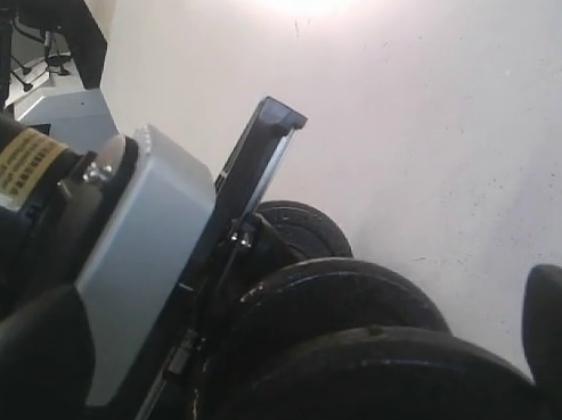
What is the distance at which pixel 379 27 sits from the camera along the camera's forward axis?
325 mm

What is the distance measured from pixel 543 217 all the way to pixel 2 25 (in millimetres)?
1428

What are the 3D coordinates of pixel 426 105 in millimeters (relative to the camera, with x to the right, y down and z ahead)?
(75, -54, 287)

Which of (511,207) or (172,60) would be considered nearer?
(511,207)

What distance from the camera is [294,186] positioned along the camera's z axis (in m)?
0.398

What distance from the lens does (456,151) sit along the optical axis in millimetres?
268

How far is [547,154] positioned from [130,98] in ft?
2.233

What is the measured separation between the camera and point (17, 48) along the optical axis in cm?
146.3

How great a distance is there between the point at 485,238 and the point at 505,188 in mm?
24

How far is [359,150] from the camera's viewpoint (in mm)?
334

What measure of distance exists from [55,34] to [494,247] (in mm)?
1386

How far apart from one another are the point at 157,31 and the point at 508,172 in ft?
1.900

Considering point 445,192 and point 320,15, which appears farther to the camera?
point 320,15

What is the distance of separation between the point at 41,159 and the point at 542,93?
0.629ft

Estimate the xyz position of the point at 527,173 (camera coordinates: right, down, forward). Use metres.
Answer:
(0.103, -0.015, 0.234)

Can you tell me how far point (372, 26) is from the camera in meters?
0.331

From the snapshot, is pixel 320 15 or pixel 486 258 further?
pixel 320 15

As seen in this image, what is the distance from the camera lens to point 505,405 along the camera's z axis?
0.330 feet

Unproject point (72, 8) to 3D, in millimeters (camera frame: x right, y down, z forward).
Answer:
(-463, -449, 1256)

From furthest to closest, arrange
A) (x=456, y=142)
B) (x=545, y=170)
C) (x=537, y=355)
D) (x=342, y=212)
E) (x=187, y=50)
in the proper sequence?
(x=187, y=50)
(x=342, y=212)
(x=456, y=142)
(x=545, y=170)
(x=537, y=355)

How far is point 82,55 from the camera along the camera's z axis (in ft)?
4.242

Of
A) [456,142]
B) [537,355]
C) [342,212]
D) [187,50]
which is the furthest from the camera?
[187,50]

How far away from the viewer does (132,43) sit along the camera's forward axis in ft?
2.688
